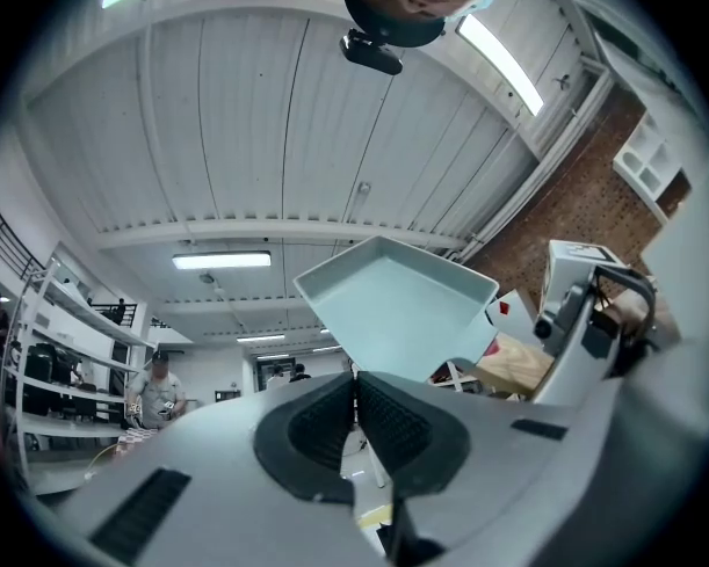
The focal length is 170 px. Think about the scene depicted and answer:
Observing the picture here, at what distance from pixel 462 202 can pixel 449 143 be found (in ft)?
3.369

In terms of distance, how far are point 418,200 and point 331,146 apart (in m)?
1.310

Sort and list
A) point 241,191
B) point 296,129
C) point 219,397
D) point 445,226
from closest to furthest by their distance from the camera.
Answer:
point 296,129 → point 241,191 → point 445,226 → point 219,397

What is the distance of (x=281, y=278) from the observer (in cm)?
292.3

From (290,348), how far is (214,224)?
448.6 cm

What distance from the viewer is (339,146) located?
4.504 ft

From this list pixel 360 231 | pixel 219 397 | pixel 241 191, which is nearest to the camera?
pixel 241 191

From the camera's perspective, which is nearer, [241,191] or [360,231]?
[241,191]

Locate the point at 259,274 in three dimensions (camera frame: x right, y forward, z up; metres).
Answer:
(-1.557, 2.644, 0.155)

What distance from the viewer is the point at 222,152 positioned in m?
1.090

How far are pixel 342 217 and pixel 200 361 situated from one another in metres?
5.707

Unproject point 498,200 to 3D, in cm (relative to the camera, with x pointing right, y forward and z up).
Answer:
(238.0, 225.5, 138.8)

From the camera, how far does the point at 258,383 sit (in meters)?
4.445

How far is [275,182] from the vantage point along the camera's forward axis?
1522 mm

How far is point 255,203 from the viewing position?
164.9 centimetres

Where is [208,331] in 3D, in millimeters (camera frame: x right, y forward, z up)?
(-3934, 3787, -1279)

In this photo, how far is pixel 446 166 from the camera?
1712mm

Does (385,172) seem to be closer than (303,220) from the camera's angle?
Yes

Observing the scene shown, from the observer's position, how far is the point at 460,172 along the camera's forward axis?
5.895 ft

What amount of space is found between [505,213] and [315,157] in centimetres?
288.0

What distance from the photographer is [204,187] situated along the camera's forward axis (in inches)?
50.57

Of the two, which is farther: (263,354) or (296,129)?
(263,354)

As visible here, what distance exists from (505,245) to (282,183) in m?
3.379
